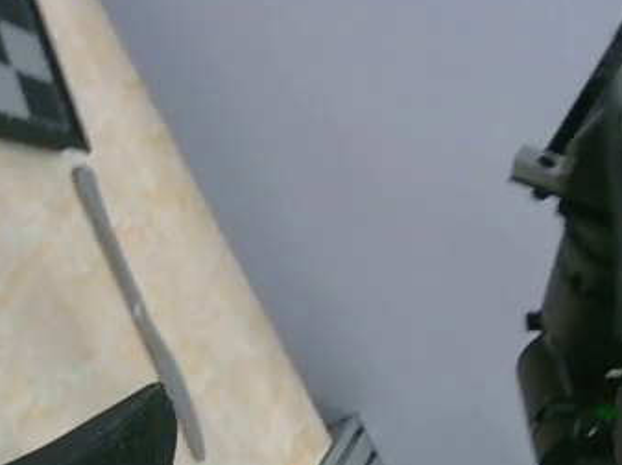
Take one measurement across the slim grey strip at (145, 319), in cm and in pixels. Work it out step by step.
True size ≈ 22.3 cm
Edge pixels: (79, 167), (204, 455)
Size in the image = √((204 - 79)² + (455 - 167)²) = 314 px
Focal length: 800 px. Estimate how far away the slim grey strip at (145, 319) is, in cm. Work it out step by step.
Distance = focal length × true size / size in the image = 800 × 22.3 / 314 = 56.8 cm
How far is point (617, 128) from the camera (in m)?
0.218
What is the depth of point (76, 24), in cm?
64.6
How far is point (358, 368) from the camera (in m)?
0.806
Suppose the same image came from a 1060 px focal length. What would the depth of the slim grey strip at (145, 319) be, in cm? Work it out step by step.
Distance = focal length × true size / size in the image = 1060 × 22.3 / 314 = 75.3 cm
